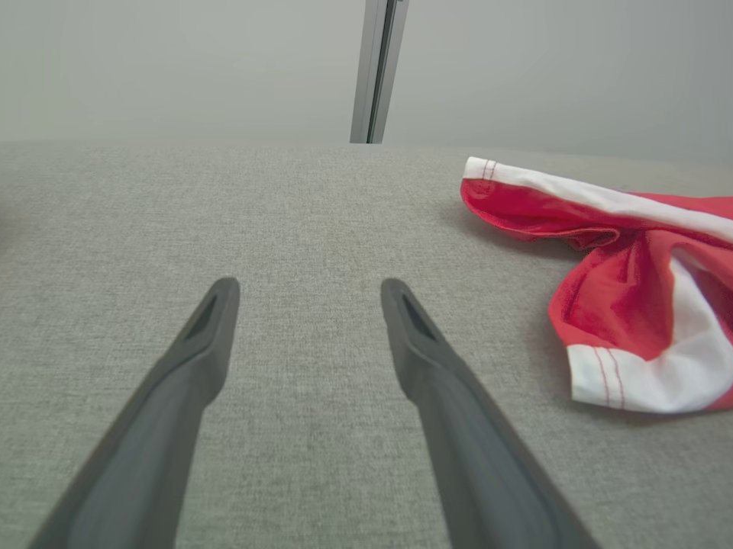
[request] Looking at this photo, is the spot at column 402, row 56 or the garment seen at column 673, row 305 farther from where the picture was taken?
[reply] the spot at column 402, row 56
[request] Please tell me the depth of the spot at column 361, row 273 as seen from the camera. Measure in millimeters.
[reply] about 213 millimeters
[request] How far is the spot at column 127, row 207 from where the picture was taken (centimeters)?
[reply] about 23.7 centimeters
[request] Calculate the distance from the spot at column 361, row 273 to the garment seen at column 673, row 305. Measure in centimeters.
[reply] about 14.2 centimeters
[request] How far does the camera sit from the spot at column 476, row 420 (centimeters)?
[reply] about 6.7 centimeters
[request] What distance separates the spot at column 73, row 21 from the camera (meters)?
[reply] about 0.487 meters
